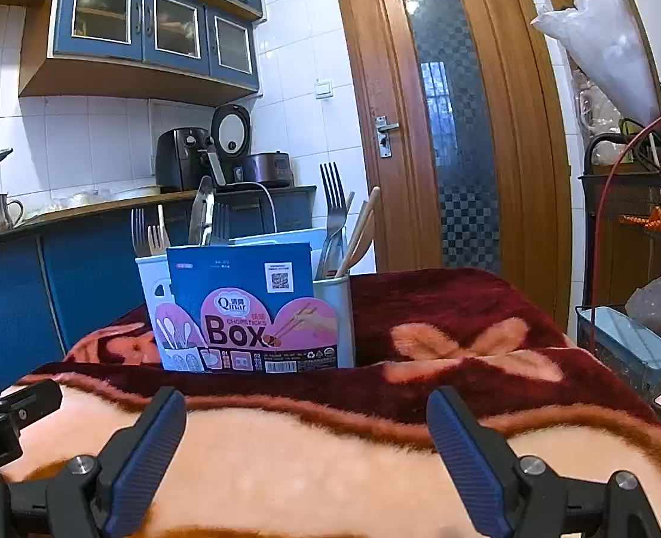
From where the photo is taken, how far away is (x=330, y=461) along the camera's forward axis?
0.591 ft

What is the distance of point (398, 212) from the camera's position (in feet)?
5.007

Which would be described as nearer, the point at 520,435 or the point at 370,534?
the point at 370,534

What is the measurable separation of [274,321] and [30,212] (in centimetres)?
117.9

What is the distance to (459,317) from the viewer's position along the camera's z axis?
14.49 inches

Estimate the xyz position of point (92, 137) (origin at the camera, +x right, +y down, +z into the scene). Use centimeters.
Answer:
(-91.8, -53.6, 115.1)

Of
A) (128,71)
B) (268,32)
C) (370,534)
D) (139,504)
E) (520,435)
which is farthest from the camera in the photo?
(268,32)

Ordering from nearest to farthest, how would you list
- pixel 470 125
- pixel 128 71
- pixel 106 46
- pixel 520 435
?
pixel 520 435 < pixel 106 46 < pixel 128 71 < pixel 470 125

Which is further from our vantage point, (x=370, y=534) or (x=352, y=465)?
(x=352, y=465)

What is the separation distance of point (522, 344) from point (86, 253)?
33.65 inches

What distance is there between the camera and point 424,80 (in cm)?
135.3

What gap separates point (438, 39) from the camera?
1279 mm

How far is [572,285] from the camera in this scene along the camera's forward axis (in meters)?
1.277

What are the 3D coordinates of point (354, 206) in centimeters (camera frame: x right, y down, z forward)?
(11.0, -27.9, 163.4)

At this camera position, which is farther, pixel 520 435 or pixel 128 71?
pixel 128 71

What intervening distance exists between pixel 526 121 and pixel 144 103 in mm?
1612

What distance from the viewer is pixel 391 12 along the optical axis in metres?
1.313

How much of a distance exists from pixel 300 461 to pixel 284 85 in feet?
5.786

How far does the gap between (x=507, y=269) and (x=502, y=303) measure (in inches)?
45.10

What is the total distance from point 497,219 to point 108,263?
1.370 metres

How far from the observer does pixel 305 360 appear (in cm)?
29.3

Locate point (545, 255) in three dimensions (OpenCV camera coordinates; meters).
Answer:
(0.878, -0.066, 1.313)

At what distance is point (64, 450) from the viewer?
7.21 inches
